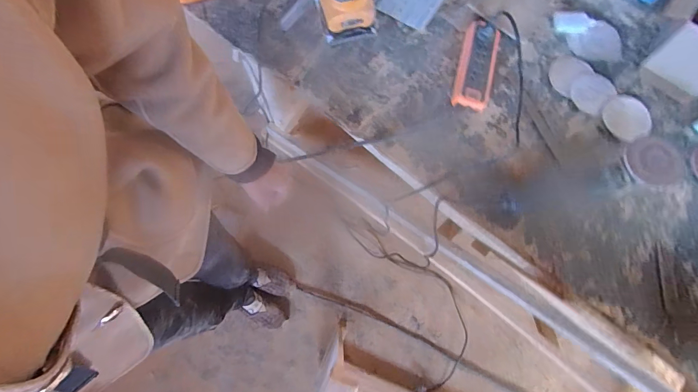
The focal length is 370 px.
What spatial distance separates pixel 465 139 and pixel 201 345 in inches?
42.67

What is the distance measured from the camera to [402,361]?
4.014 ft

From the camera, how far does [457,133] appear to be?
717 mm

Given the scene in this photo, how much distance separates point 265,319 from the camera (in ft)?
4.021

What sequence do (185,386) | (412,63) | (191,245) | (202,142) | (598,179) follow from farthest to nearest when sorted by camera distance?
(185,386) > (412,63) > (598,179) > (191,245) > (202,142)

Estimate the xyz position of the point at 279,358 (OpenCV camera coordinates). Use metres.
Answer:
(-0.228, 0.535, 1.203)

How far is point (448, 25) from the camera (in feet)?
2.591

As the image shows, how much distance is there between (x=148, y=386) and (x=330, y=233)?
77.0 centimetres

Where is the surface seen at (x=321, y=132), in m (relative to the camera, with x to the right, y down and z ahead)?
(-0.109, -0.253, 1.454)

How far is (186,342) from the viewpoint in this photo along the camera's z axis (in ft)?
4.067

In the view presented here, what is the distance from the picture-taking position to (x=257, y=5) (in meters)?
0.792

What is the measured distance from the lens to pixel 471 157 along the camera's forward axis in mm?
699

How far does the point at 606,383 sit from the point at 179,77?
149.0 cm

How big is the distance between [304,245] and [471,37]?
0.846 m

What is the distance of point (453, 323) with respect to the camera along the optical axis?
124.0 centimetres

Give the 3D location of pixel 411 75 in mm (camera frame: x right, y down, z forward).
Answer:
(130, -250, 757)

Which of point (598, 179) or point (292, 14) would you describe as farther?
point (292, 14)

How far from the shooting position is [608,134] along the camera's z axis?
723 mm

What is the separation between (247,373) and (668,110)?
4.340 ft

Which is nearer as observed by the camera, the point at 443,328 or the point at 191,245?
the point at 191,245

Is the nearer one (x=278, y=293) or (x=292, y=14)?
(x=292, y=14)

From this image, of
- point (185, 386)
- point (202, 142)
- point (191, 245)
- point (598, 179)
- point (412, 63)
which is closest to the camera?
point (202, 142)

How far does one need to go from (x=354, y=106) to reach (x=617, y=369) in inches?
32.75
